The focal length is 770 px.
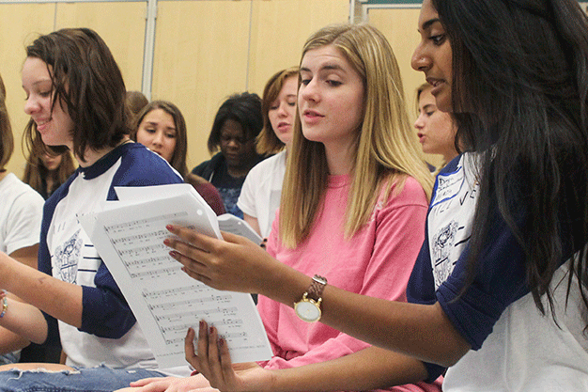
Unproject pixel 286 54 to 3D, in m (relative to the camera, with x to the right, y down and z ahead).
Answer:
(-0.05, -0.80, 4.41)

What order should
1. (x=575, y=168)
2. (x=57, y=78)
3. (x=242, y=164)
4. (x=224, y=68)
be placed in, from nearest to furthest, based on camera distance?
(x=575, y=168) < (x=57, y=78) < (x=242, y=164) < (x=224, y=68)

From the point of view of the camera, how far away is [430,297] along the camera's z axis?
114 centimetres

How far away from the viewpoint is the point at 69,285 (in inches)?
59.0

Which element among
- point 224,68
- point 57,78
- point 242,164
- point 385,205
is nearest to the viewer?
point 385,205

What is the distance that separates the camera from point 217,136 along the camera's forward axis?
347cm

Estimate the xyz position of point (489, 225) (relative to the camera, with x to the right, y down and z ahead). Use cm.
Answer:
(23, 4, 94)

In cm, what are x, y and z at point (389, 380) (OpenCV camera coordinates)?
(14, 28, 116)

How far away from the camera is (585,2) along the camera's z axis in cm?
459

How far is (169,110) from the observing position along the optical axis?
309 cm

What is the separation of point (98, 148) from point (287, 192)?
0.48 m

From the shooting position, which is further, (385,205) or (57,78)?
(57,78)

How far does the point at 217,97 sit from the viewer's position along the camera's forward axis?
14.7 feet

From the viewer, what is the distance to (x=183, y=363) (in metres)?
1.13

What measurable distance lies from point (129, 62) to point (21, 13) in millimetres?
750

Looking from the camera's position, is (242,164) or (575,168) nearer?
(575,168)

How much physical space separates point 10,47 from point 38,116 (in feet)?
10.8

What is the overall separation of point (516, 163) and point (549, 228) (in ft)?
0.28

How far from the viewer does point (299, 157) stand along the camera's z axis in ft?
5.13

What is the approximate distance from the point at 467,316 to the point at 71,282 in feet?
3.23

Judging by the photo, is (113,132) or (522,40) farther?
(113,132)

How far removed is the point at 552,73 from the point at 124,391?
2.84 feet

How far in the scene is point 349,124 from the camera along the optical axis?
4.94ft
